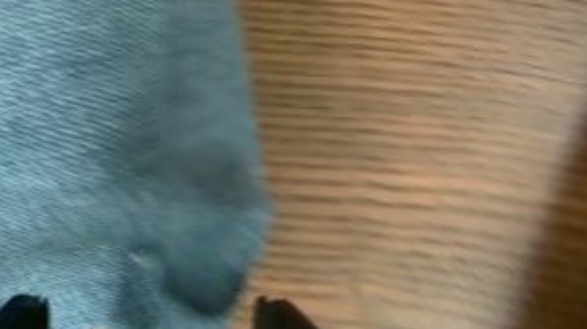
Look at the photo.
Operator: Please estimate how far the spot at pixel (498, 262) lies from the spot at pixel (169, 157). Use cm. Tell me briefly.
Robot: It's about 7.2 cm.
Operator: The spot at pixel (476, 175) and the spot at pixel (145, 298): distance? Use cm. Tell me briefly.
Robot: Roughly 7.2 cm in a straight line.
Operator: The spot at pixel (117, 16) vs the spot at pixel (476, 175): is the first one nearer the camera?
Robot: Yes
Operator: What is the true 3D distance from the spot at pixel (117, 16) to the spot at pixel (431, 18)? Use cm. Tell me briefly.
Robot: Roughly 6.1 cm.
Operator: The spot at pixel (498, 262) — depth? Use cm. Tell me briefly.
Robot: 14.7 cm, roughly.
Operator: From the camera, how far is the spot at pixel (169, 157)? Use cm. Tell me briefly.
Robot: 12.8 cm from the camera.
